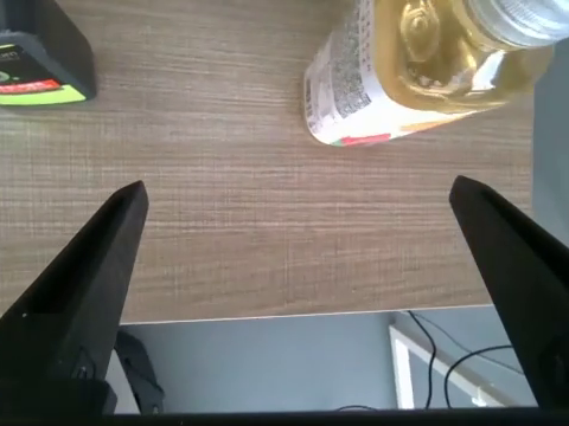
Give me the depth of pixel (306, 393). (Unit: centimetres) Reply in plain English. The camera sees pixel (306, 393) at a depth of 105.9 centimeters.
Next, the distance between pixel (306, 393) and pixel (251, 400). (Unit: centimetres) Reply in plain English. The real-world distance between pixel (306, 393) and pixel (251, 400) is approximately 15.1 centimeters.
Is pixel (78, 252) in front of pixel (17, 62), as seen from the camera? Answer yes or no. Yes.
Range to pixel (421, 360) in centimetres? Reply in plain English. The estimated depth of pixel (421, 360) from the camera is 107.6 centimeters.
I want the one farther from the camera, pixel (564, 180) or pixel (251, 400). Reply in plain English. Out of pixel (564, 180) and pixel (251, 400), the one further from the camera is pixel (564, 180).
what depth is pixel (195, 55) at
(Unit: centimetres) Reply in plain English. The range from the camera to pixel (195, 55) is 24.8 centimeters.
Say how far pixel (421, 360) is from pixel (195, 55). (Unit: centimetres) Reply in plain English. Taking depth into account, pixel (421, 360) and pixel (195, 55) are 106.5 centimeters apart.
